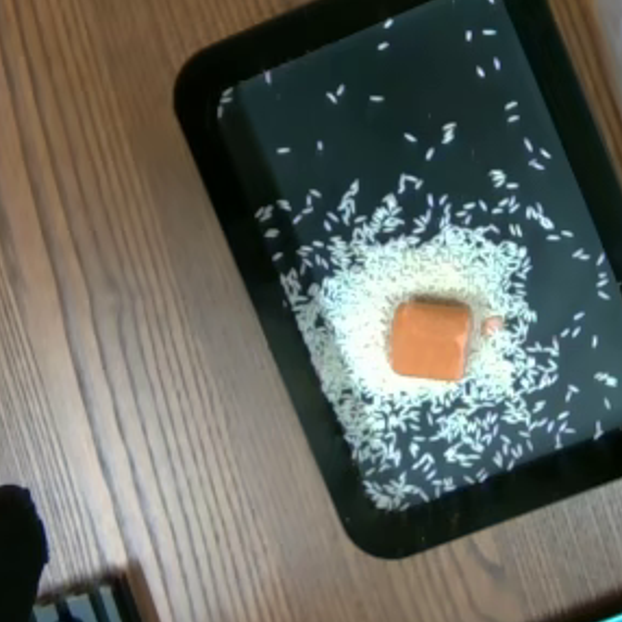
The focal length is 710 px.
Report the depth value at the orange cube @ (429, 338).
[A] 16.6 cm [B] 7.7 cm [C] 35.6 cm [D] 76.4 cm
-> C
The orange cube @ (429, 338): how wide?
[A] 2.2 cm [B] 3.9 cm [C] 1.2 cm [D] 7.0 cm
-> B
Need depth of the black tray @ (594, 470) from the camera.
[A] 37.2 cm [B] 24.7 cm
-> A
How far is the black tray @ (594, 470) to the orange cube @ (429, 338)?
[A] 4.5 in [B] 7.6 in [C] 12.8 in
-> A
